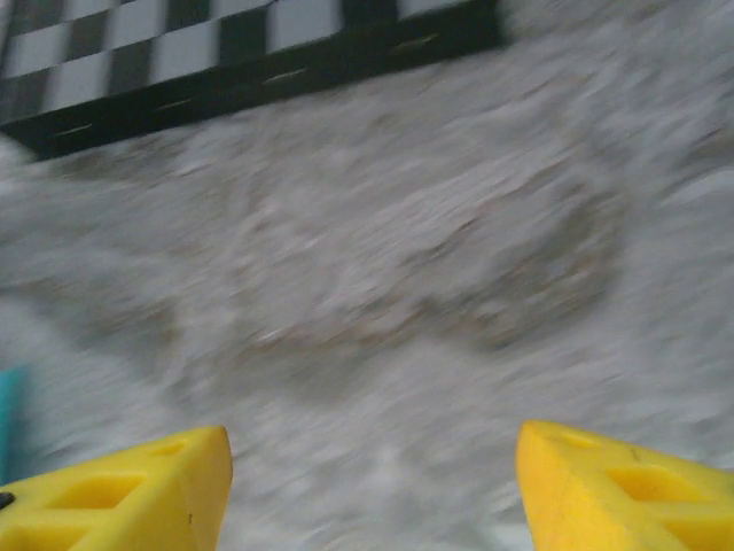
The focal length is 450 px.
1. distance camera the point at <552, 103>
10.0 inches
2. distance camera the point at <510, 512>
7.6 inches
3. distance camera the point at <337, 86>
11.5 inches
